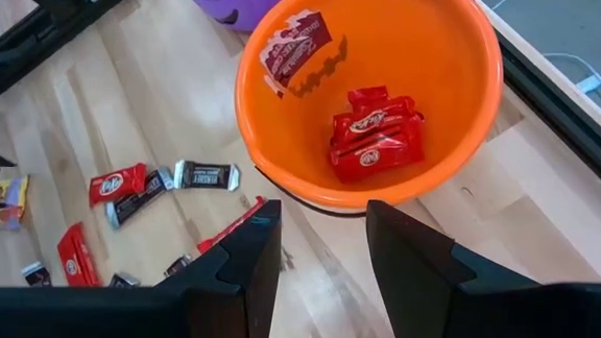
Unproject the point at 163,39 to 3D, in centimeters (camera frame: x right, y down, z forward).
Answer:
(-18.2, -17.3, 44.6)

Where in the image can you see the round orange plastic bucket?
(458, 131)

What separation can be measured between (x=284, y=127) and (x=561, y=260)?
9.81 inches

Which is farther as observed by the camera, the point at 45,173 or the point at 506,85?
the point at 45,173

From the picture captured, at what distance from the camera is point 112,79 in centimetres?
45.3

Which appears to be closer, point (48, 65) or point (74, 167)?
point (74, 167)

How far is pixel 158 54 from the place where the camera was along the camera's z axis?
442 mm

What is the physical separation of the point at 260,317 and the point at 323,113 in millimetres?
282

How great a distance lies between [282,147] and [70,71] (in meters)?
0.408

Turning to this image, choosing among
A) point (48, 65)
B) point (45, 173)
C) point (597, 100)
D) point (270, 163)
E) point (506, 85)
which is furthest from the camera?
point (597, 100)

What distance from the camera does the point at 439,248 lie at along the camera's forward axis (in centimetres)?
7.3

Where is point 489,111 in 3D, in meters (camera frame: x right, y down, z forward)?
(0.106, -0.032, 0.188)

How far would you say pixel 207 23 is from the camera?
0.432 m

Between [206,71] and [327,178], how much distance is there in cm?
22.0

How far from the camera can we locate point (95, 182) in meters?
0.407

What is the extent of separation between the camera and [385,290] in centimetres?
9.2

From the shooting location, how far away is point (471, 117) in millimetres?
201

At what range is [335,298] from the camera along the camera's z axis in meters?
0.314
